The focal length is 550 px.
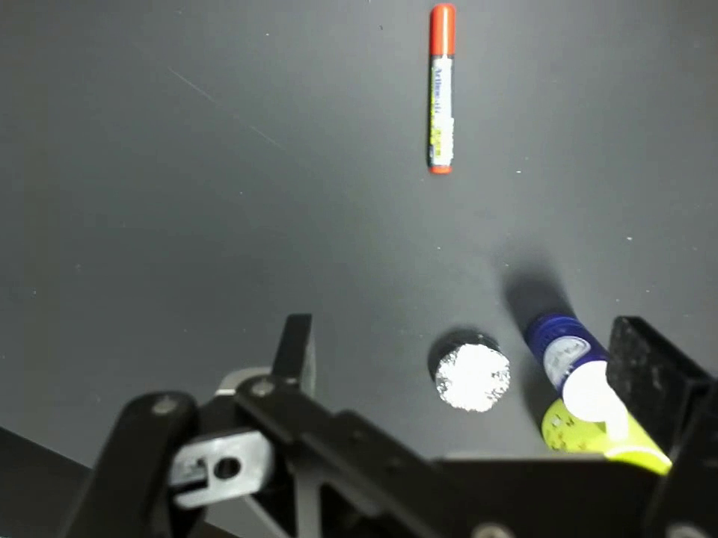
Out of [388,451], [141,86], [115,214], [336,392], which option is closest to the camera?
[388,451]

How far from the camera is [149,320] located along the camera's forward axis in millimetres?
526

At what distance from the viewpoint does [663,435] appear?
0.13m

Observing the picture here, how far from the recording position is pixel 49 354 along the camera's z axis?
537mm

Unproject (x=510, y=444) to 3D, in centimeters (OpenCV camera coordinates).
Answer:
(15.7, 18.2, 56.7)

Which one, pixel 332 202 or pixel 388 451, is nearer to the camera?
pixel 388 451

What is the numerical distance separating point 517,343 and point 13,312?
0.48m

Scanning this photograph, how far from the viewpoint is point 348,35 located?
0.45 m

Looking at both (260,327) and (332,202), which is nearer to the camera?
(332,202)

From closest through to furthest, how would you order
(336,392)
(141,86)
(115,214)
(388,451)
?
(388,451) → (141,86) → (115,214) → (336,392)

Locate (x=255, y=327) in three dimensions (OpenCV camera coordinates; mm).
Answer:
(-100, 57, 528)

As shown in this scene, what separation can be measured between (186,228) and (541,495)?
456 mm

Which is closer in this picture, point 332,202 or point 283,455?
point 283,455

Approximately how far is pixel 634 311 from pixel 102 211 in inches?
19.71

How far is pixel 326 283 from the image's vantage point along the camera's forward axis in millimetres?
514

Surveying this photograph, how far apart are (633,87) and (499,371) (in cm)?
27.3

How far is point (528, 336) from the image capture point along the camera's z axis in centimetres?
51.9

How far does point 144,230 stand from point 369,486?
18.30 inches

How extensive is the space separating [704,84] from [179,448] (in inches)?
20.26

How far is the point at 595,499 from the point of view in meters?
0.09

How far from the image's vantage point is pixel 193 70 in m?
0.46

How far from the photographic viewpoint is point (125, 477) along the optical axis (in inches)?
3.47

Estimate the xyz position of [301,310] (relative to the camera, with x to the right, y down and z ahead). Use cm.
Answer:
(-5.4, 4.0, 52.3)
